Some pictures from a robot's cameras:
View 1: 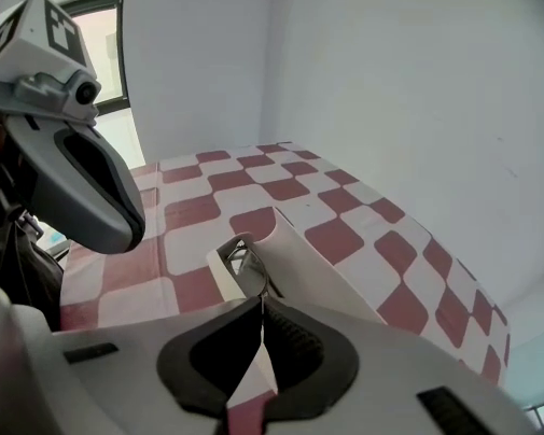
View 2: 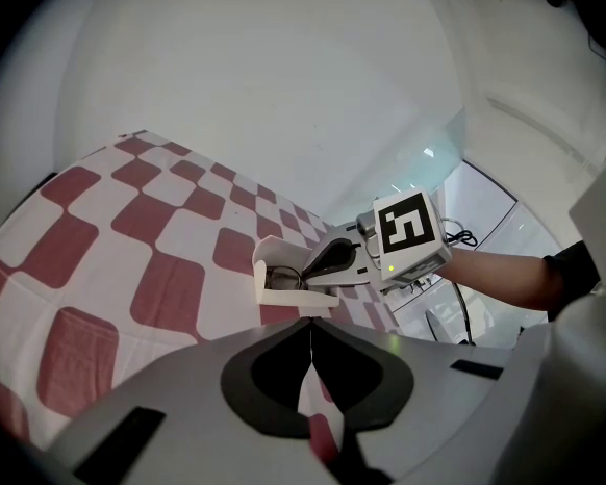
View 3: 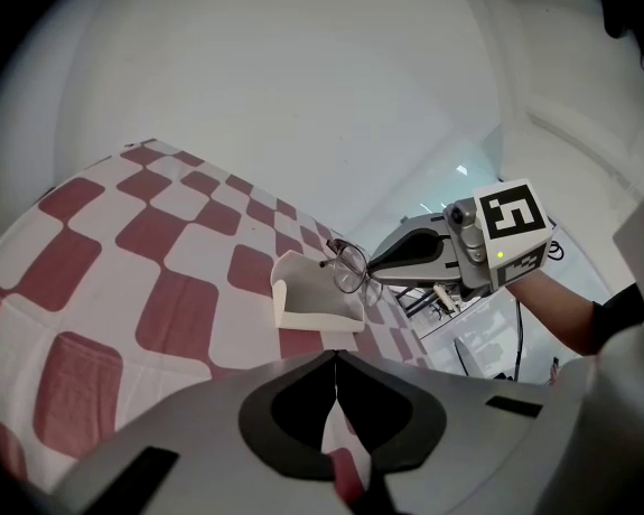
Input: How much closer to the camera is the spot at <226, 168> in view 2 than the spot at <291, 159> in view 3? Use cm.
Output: 48.8 centimeters
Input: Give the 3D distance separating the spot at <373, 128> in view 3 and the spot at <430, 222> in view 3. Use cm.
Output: 103.3 centimeters
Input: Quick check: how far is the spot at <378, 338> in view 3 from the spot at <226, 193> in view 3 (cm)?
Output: 43.0 centimeters
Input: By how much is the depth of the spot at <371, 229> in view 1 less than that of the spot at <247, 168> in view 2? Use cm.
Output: 66.0 centimeters
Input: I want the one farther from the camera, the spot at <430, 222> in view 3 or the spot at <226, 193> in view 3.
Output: the spot at <226, 193> in view 3
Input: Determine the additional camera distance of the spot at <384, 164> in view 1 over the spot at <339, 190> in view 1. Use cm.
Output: 41.2 centimeters
